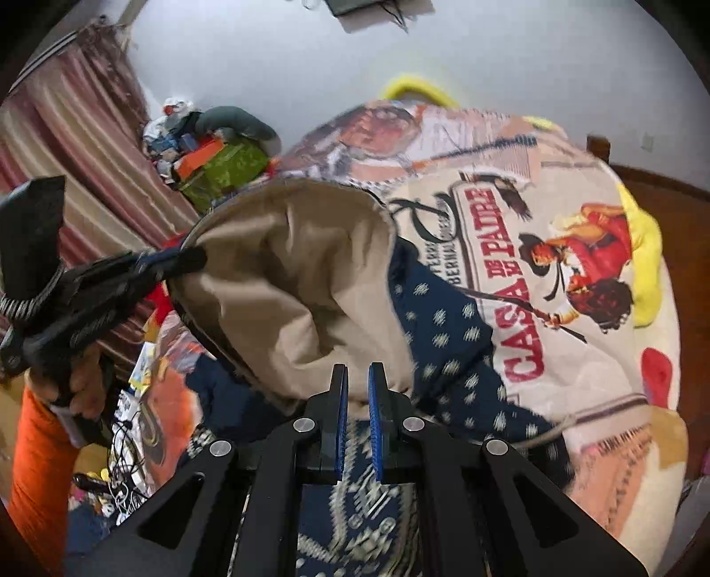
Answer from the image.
Operator: Answer this for the image: the spot at pixel (559, 289) closer to the camera than the spot at pixel (498, 168)? (Y/N)
Robot: Y.
Operator: camera-to-spot at pixel (261, 137) minus camera-to-spot at pixel (367, 492)? Answer in a sentence.
Robot: The distance from the camera to the spot at pixel (261, 137) exceeds that to the spot at pixel (367, 492) by 120.8 centimeters.
Operator: How far would I have to move to get from the spot at pixel (462, 295) to the spot at pixel (367, 492) in a straight line? Answer in a sentence.
Robot: Measured in 3D, the distance from the spot at pixel (462, 295) to the spot at pixel (367, 492) is 19.3 centimeters.
Operator: Taking depth into account, what's the distance between the spot at pixel (157, 440) and the spot at pixel (559, 289)? Answer in a sentence.
Robot: A straight line from the spot at pixel (157, 440) to the spot at pixel (559, 289) would be 64.7 centimeters long.
Operator: Figure out whether the spot at pixel (494, 304) or the spot at pixel (157, 440) is nearer the camera. Answer in a sentence.
Robot: Looking at the spot at pixel (157, 440) and the spot at pixel (494, 304), the camera sits closer to the spot at pixel (494, 304).
Operator: Next, the distance between the spot at pixel (261, 137) and the spot at pixel (498, 168). Answer in a sentence.
Robot: Taking depth into account, the spot at pixel (261, 137) and the spot at pixel (498, 168) are 157.0 centimeters apart.
Operator: How far back from the lens is the spot at pixel (462, 295)? Answer in a sentence.
Robot: The distance from the camera to the spot at pixel (462, 295) comes out to 22.2 centimeters.
